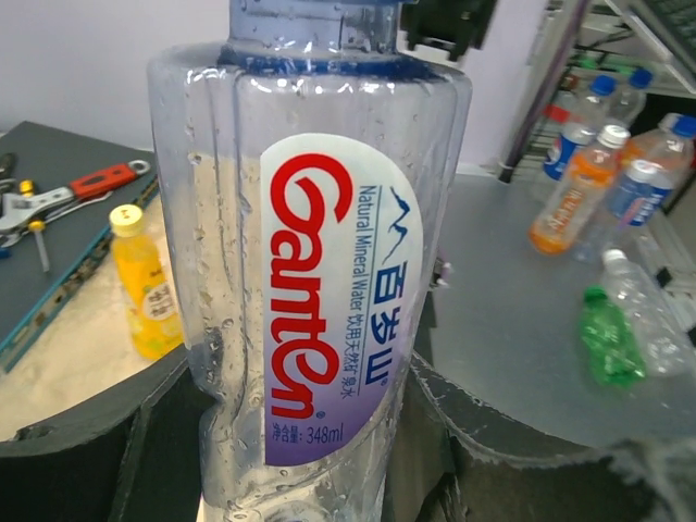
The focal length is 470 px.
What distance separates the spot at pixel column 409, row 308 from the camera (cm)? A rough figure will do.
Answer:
Around 9 centimetres.
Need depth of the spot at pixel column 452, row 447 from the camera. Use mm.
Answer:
Somewhere near 68 millimetres.
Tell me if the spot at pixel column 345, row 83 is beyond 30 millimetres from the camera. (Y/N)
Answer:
Y.
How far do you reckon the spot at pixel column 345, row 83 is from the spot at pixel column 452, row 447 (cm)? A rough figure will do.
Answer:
My estimate is 5 centimetres.
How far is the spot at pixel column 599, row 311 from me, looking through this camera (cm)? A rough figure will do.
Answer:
It's 69 centimetres away.
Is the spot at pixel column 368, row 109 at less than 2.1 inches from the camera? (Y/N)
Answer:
N.
